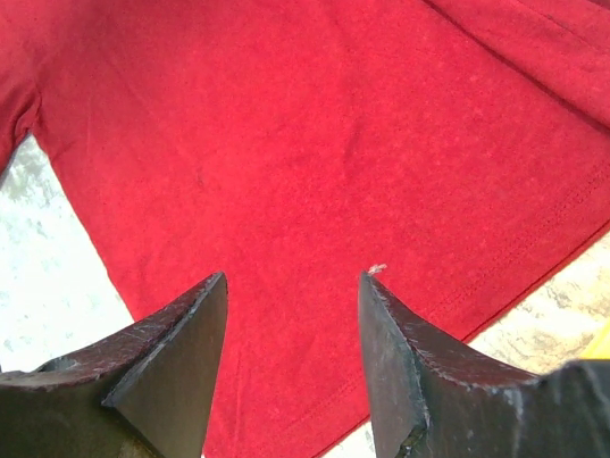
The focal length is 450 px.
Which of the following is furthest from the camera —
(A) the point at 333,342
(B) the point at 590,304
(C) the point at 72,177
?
(C) the point at 72,177

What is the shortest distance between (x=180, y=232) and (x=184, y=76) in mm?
132

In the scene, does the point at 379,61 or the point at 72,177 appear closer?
the point at 379,61

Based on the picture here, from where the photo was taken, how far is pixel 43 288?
409 mm

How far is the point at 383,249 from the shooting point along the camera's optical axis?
29.1 cm

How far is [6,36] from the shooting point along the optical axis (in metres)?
0.476

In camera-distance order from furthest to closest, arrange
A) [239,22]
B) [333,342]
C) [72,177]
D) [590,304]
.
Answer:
[72,177]
[239,22]
[333,342]
[590,304]

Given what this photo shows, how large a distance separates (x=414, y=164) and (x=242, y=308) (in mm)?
157

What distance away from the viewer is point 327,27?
12.86 inches

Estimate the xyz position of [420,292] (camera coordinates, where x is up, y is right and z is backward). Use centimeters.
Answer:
(-4.0, 7.2, -27.8)

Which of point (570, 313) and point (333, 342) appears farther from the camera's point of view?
point (333, 342)

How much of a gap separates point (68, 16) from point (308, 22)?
26.9 cm

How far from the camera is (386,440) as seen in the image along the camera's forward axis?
0.309 feet

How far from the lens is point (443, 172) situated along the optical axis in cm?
28.2

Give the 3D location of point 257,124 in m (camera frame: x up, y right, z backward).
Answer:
(0.079, -0.036, -0.340)

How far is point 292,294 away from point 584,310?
176mm

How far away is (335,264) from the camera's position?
0.302 meters

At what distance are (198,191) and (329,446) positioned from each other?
8.20 inches

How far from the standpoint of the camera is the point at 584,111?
24.7cm

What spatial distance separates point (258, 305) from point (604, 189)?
0.227 meters

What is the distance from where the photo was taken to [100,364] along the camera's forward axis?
0.248 ft

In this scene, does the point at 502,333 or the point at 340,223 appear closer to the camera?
the point at 502,333

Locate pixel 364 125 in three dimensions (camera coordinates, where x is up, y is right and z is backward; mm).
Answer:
(71, 40, -307)
